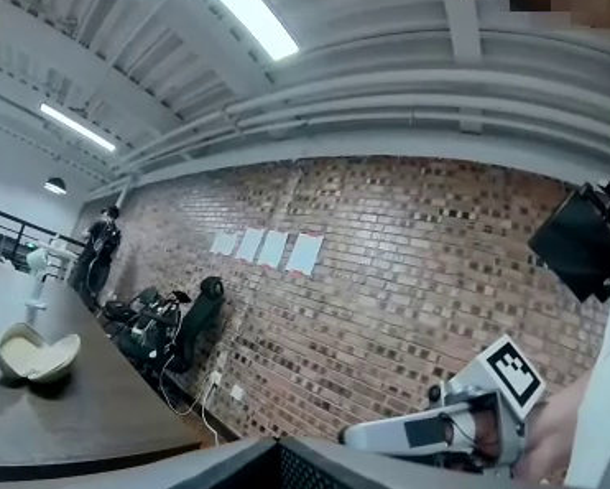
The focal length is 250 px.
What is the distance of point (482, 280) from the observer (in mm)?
1222

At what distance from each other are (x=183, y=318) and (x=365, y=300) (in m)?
1.30

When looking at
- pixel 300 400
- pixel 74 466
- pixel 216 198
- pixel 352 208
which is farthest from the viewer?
pixel 216 198

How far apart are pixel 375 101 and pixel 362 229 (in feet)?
2.84

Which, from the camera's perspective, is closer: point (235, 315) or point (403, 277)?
point (403, 277)

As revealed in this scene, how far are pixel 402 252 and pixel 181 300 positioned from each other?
60.35 inches

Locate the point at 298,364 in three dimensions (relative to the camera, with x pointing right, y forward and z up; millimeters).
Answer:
(-27, 1429, -744)

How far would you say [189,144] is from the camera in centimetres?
292.8

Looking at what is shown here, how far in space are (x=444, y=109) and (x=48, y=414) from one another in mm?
2178

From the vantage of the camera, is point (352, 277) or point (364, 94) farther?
point (364, 94)

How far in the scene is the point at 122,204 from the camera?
13.935 ft

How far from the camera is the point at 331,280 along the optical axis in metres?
1.60

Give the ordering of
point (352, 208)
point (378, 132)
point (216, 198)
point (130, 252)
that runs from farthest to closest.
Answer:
point (130, 252)
point (216, 198)
point (378, 132)
point (352, 208)

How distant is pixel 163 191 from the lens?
338.7cm

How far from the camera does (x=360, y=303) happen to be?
1.45m

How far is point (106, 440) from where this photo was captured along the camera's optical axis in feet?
0.65

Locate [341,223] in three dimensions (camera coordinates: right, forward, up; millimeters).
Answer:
(250, 1770, 151)

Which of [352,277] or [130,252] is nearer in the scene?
[352,277]

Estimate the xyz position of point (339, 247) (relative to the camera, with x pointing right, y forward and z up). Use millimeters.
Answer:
(230, 1688, -19)

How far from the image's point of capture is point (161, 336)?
4.524 feet

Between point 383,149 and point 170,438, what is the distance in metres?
2.10

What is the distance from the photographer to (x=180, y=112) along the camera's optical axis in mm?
3026

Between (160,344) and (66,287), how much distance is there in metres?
0.73
